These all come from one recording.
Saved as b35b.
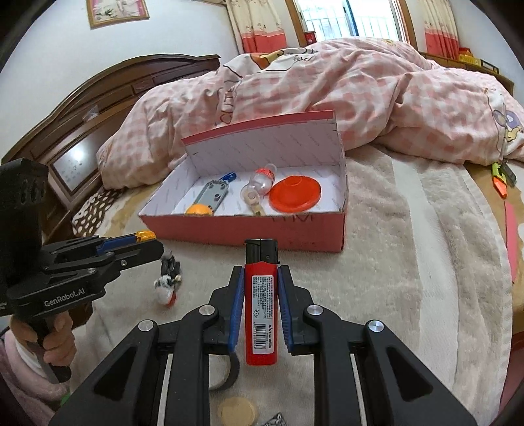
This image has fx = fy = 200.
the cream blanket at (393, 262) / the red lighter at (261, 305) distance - 14 cm
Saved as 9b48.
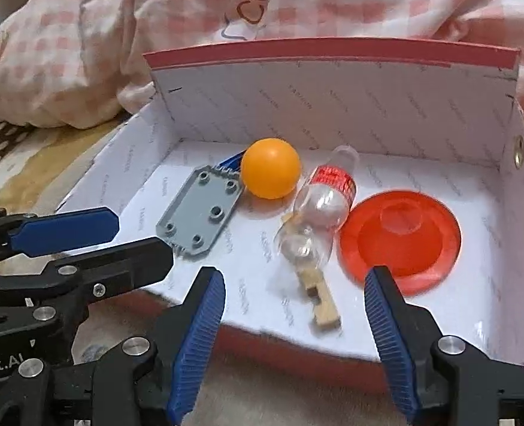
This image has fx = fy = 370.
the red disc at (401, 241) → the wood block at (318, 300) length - 5 cm
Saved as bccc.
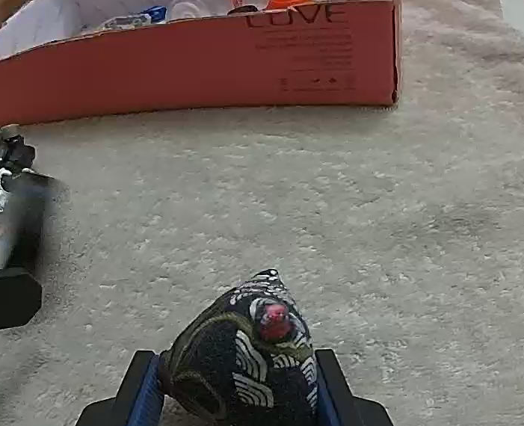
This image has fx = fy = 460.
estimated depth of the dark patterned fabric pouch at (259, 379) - 9 cm
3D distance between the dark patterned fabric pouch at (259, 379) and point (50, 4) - 38 cm
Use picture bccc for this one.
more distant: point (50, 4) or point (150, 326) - point (50, 4)
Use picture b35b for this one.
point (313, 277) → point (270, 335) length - 9 cm
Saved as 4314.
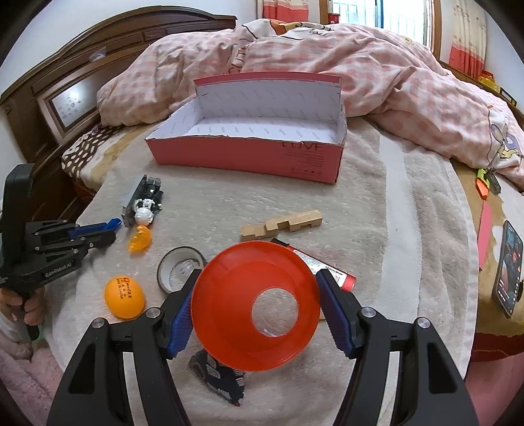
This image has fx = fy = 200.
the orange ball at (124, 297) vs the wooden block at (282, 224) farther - the wooden block
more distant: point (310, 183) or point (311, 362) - point (310, 183)
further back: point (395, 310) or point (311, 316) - point (395, 310)
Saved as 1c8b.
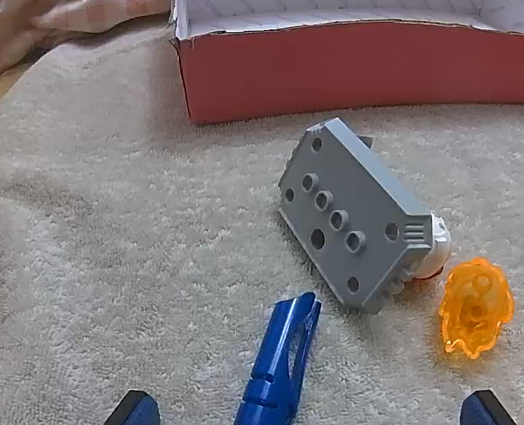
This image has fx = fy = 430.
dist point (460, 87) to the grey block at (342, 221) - 14 cm
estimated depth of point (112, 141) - 21 cm
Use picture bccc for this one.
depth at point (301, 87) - 21 cm
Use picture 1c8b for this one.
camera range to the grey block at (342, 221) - 14 cm
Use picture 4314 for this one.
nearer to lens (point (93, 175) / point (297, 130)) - point (297, 130)
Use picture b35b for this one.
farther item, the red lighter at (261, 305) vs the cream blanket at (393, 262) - the cream blanket
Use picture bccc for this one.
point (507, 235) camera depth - 14 cm
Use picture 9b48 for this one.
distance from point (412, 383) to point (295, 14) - 29 cm
